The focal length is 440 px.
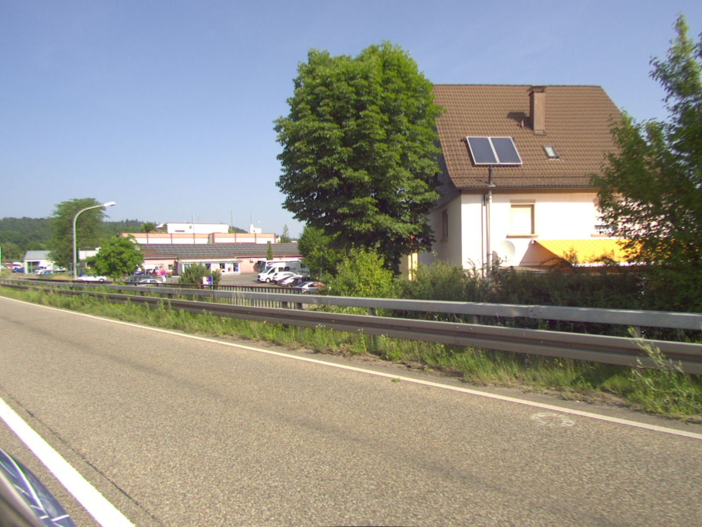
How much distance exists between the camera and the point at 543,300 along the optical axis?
7.48 meters

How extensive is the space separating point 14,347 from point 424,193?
13985mm

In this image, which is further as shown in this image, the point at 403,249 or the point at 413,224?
the point at 403,249

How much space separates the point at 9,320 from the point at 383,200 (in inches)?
550

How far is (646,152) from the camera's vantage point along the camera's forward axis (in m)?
5.67

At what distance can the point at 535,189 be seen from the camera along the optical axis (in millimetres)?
17363

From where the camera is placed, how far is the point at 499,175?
18.6 metres

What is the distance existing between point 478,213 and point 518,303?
10.4 m

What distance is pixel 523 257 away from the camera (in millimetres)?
17517

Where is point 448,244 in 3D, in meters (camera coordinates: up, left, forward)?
(0.83, -4.49, 19.82)

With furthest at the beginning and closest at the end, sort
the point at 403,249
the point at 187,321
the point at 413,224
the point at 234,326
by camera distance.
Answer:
1. the point at 403,249
2. the point at 413,224
3. the point at 187,321
4. the point at 234,326

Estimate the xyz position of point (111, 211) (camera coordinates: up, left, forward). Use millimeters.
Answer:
(2807, 13204, 24933)

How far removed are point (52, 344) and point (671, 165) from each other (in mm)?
12497

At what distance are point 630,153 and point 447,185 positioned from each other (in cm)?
1375

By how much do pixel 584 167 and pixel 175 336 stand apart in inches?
699

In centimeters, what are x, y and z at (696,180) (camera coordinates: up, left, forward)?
(100, -430, 523)

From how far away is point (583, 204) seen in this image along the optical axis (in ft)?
57.4

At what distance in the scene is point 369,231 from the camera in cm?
1696

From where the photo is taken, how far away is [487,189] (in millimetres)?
17418

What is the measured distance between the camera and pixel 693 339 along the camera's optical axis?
4.34 m

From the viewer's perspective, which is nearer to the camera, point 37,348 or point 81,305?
point 37,348

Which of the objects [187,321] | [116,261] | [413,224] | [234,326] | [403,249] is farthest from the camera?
[116,261]

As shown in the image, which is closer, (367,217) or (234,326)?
(234,326)
